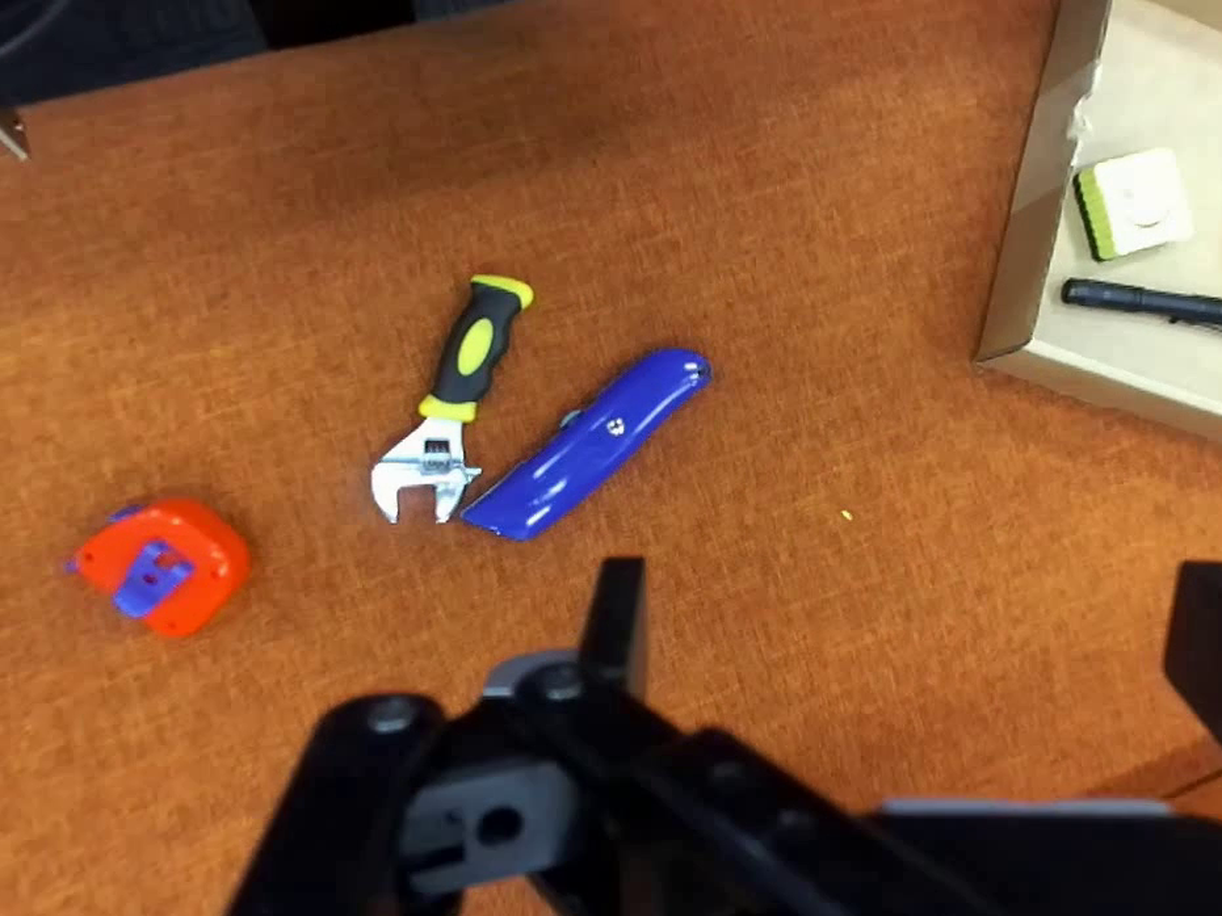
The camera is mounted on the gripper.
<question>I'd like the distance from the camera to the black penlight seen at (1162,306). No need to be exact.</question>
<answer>21 inches</answer>
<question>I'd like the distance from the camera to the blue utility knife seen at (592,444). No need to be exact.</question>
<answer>18 inches</answer>
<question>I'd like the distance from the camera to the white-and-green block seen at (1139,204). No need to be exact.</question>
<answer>21 inches</answer>
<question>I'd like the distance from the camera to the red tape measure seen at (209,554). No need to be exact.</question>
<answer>16 inches</answer>
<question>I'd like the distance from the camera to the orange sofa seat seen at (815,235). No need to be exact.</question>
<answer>20 inches</answer>
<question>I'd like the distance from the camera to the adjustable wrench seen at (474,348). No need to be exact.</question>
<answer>18 inches</answer>
